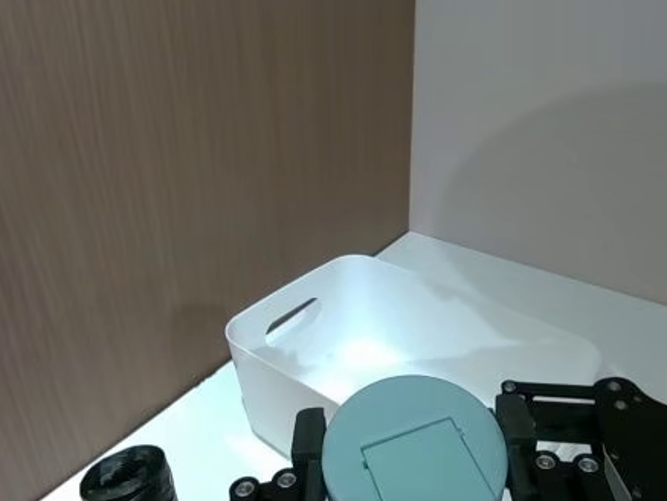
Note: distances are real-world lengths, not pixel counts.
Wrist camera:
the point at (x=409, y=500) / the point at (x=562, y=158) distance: 27.0 inches
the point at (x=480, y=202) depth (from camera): 33.8 inches
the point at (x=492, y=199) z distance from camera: 33.2 inches
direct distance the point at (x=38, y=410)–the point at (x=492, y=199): 23.8 inches
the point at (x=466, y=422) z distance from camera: 6.6 inches
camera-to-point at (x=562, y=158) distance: 29.8 inches
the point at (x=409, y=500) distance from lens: 6.2 inches
